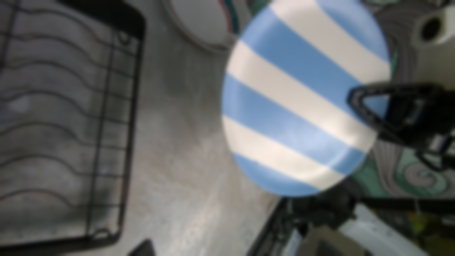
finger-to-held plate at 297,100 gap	152 mm
